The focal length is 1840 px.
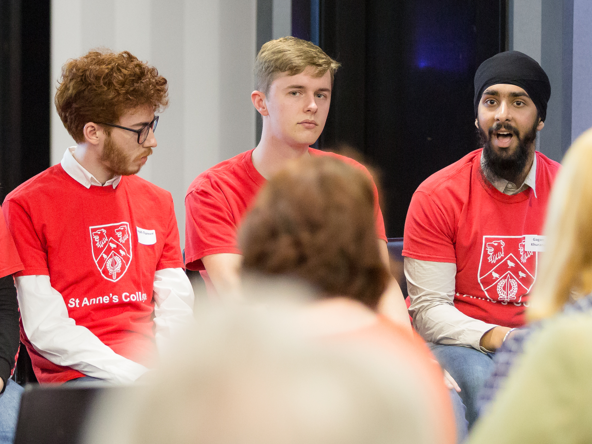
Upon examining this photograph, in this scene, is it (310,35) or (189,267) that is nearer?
(189,267)

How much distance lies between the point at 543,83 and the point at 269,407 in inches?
185

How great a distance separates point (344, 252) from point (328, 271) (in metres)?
0.04

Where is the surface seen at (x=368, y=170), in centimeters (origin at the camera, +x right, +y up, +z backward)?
(28, 20, -715)

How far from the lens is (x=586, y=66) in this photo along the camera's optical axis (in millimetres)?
6749

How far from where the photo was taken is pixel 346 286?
8.25ft

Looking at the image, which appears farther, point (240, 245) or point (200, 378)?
point (240, 245)

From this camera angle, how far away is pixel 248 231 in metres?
2.47

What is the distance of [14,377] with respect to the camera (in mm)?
5127

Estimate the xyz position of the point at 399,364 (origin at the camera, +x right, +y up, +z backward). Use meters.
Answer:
(0.08, -0.11, -1.36)

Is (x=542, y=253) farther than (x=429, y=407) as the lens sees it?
Yes

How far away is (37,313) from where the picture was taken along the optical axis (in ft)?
15.6

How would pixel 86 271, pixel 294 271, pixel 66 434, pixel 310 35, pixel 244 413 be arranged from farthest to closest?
pixel 310 35
pixel 86 271
pixel 66 434
pixel 294 271
pixel 244 413

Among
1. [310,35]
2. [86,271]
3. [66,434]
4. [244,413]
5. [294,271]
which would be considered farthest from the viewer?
[310,35]

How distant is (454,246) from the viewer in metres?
5.46

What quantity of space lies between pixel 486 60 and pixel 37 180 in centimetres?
187

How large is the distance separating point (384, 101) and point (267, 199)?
5.97 metres

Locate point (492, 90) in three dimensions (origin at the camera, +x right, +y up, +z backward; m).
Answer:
(0.62, 0.41, -5.79)

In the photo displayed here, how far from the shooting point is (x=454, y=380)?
196 inches

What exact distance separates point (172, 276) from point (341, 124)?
3.42m

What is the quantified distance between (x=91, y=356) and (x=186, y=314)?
519 millimetres

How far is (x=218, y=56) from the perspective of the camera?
9.38 metres

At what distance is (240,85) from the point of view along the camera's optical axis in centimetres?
950
